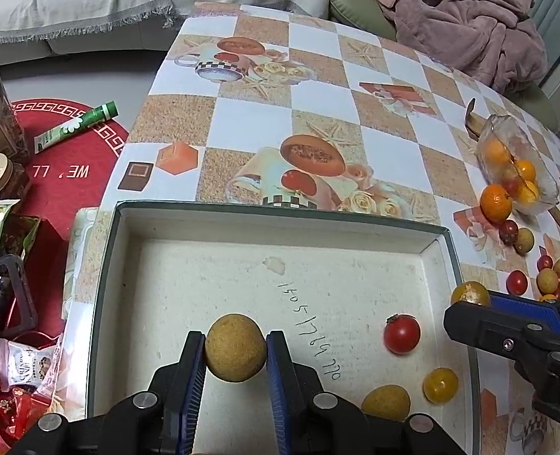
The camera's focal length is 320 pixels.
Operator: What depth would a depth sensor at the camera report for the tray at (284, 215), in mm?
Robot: Roughly 174 millimeters.
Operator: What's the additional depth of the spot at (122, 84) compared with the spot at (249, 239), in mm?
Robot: By about 821 millimeters.
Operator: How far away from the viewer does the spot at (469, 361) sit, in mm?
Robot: Estimated at 158 millimeters.
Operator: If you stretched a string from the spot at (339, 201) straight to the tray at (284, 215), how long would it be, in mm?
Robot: Looks like 70 millimeters.
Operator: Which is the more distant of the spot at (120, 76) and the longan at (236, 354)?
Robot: The spot at (120, 76) is more distant.
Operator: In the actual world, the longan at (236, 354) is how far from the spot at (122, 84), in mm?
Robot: Roughly 1228 millimeters in a straight line.
